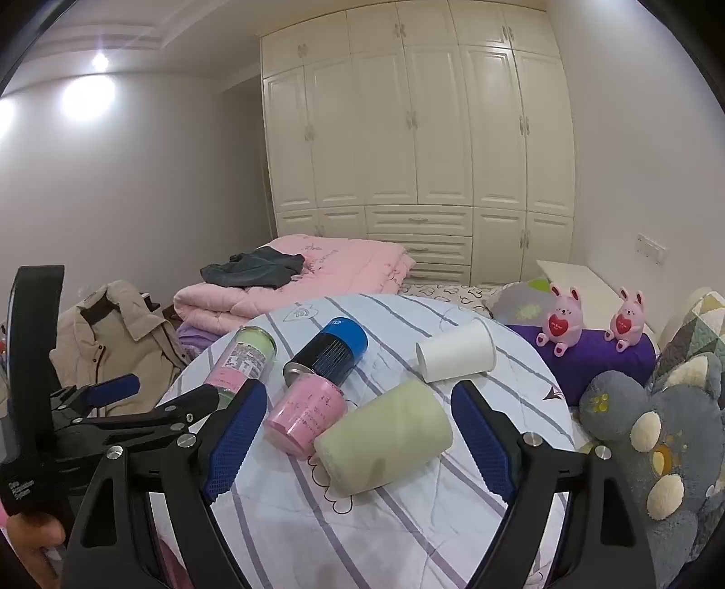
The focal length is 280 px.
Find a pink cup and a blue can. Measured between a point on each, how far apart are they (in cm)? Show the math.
Pink cup: at (313, 403), depth ≈ 24.1 cm
Blue can: at (333, 352), depth ≈ 31.7 cm
Offset in the image plane ≈ 3.8 cm
Depth offset = 31.7 - 24.1 = 7.6 cm
Total distance = √(offset in the image plane² + depth offset²) = √(3.8² + 7.6²) = 8.5 cm
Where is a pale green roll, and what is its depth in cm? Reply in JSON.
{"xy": [393, 434], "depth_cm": 19.6}
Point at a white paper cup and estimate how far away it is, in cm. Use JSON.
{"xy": [464, 350], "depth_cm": 30.0}
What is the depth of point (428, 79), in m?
1.38
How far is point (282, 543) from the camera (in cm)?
16.0
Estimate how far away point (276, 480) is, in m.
0.22
